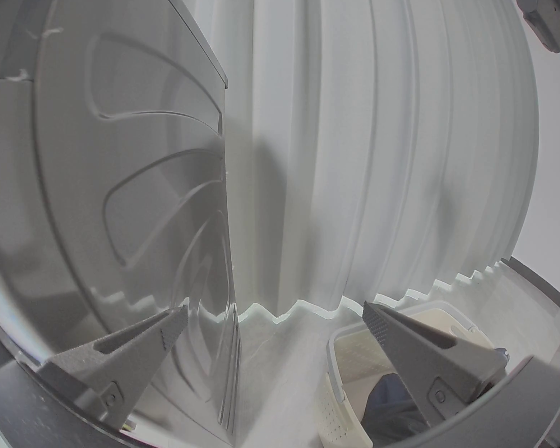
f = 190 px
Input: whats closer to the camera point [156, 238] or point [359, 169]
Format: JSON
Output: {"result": "point [156, 238]"}
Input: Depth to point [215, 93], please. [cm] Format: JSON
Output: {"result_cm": 23.9}
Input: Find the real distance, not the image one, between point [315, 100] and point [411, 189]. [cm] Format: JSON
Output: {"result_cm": 51.2}
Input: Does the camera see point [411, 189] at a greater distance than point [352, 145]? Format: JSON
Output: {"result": true}
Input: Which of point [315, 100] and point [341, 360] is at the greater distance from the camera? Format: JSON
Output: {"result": "point [315, 100]"}
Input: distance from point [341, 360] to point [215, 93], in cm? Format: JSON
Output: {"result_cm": 62.0}
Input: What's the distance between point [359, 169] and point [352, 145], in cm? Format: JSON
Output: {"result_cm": 7.6}
